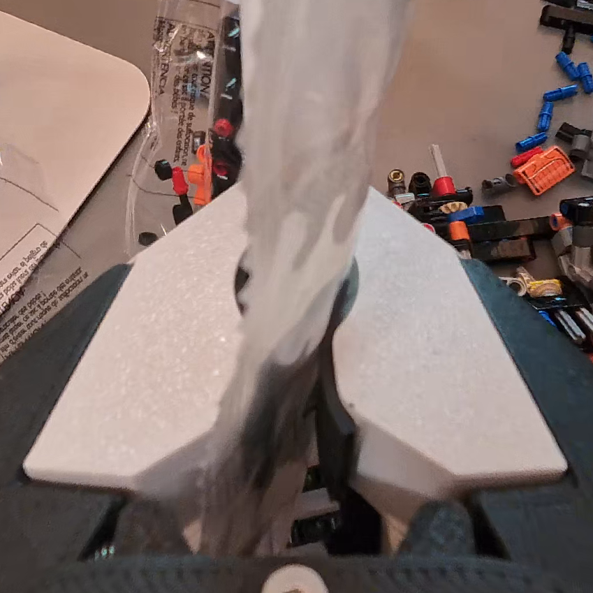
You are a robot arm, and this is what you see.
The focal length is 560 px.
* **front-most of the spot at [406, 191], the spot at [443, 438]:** The spot at [443, 438]
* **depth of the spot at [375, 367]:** 7.8 cm
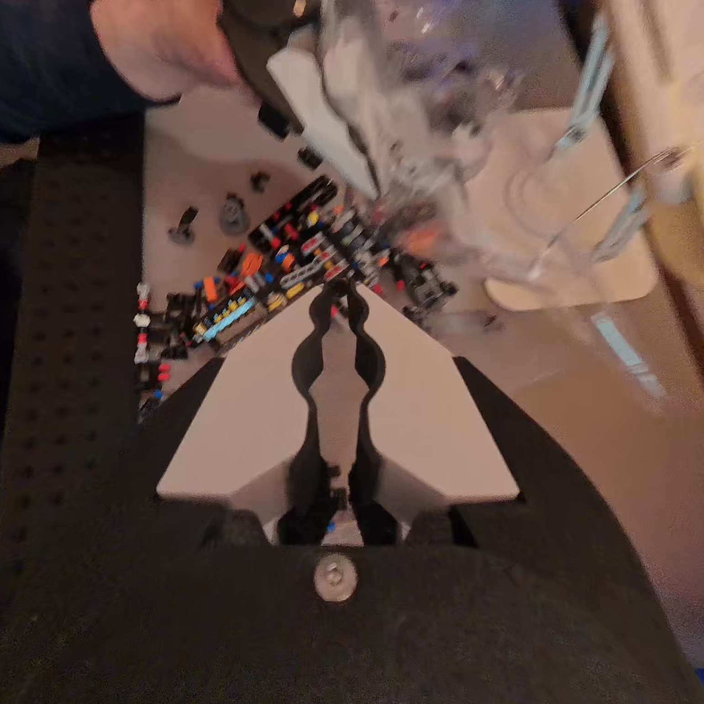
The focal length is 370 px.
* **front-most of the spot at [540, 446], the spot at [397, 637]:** The spot at [397, 637]
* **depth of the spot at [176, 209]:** 35.2 cm
